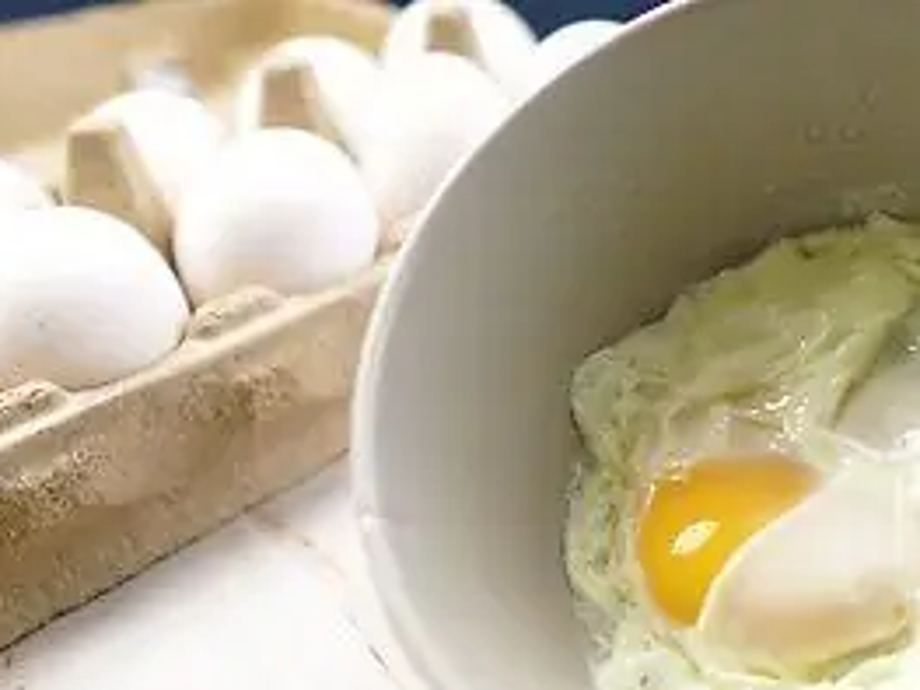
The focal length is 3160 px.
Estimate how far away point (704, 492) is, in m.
0.542
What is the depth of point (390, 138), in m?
0.635
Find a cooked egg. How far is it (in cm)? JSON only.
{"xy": [841, 527], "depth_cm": 52.7}
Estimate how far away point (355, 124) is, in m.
0.653
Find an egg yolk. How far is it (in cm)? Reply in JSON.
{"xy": [708, 523], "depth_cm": 53.5}
